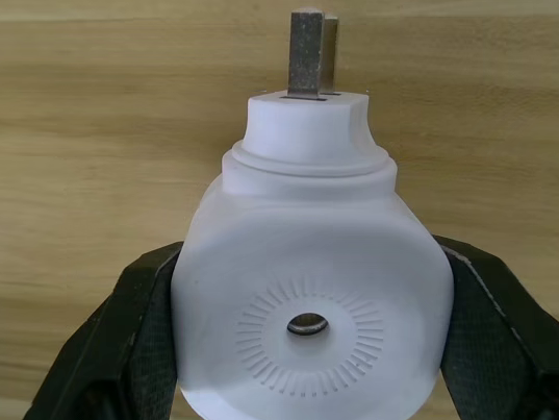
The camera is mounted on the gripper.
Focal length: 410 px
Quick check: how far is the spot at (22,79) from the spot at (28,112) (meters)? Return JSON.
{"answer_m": 0.010}
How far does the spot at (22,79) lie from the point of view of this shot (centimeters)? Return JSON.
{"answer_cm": 12.8}
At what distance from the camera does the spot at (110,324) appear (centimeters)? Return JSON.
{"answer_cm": 6.5}
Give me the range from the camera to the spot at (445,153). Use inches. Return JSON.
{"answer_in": 4.8}
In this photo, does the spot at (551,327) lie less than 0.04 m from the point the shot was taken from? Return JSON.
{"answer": false}
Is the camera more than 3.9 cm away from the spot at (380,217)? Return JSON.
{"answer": true}
